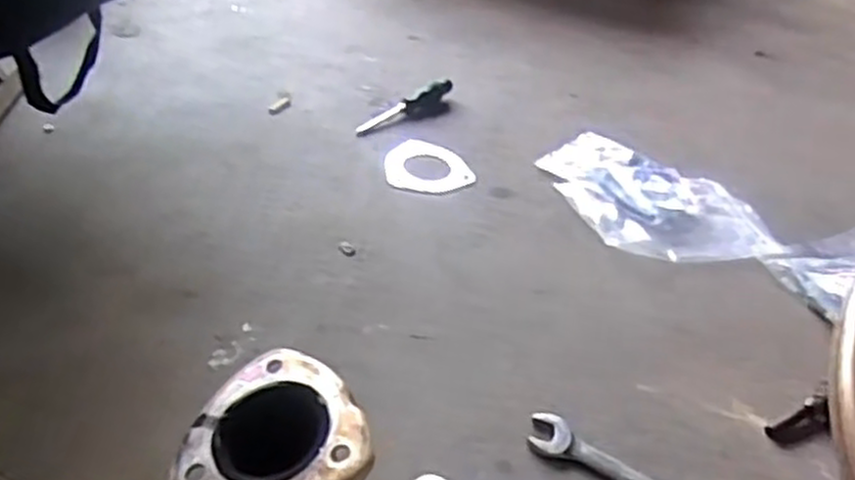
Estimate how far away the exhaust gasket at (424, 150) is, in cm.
102.4
